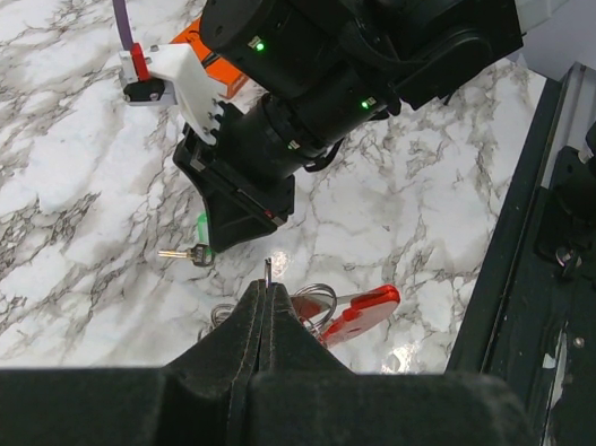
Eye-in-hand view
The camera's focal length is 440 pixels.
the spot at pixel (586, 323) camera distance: 46 cm.
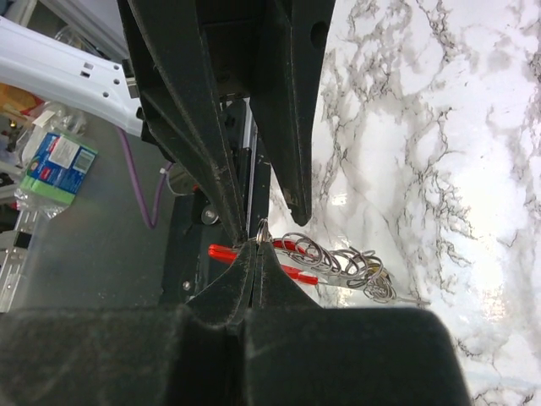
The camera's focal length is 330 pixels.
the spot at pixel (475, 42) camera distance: 37 cm.
